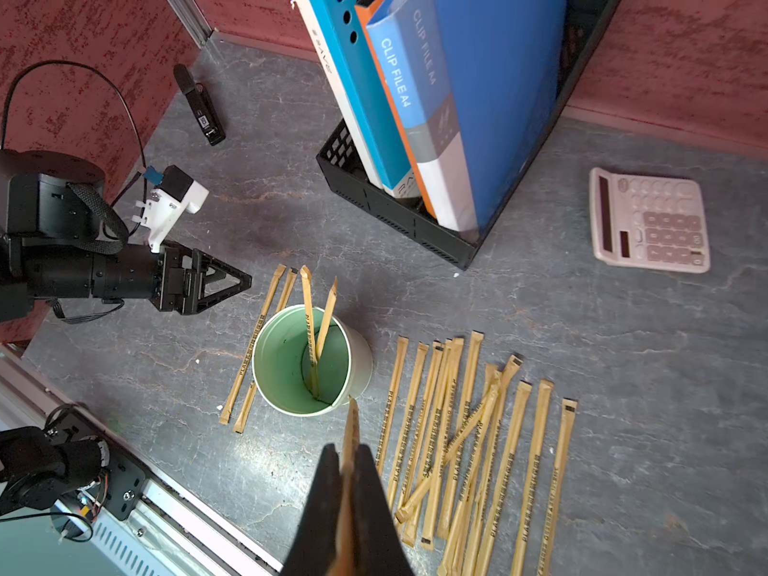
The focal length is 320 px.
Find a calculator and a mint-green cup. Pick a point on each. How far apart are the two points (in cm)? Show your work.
Calculator: pixel (649, 229), depth ≈ 41.4 cm
Mint-green cup: pixel (281, 365), depth ≈ 39.8 cm
Difference across the image ≈ 49.4 cm
Depth difference = 41.4 - 39.8 = 1.6 cm
Straight-line distance = sqrt(difference across the image^2 + depth difference^2) = sqrt(49.4^2 + 1.6^2) = 49.4 cm
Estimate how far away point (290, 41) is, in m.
0.649
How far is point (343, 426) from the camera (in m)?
0.451
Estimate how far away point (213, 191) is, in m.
0.599
